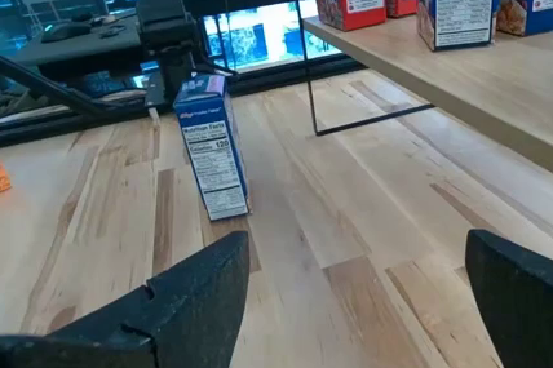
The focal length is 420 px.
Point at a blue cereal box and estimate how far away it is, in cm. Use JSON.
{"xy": [202, 102], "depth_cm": 34.6}
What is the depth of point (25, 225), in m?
0.441
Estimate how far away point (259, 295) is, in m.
0.314
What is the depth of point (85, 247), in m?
0.393
